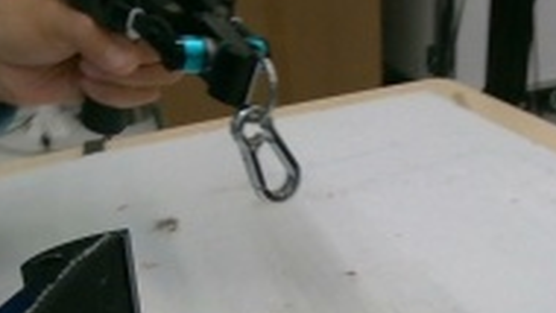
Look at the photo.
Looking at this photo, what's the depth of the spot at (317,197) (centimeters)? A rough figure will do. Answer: Looks like 51 cm.
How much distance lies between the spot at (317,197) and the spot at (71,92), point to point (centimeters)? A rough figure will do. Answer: Best guess: 22 cm.
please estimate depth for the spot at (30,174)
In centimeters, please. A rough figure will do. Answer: Roughly 61 cm from the viewpoint.
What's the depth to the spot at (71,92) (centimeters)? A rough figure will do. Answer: Around 36 cm.
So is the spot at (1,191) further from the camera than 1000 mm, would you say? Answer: No.
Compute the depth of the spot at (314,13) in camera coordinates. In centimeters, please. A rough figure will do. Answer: Approximately 218 cm.
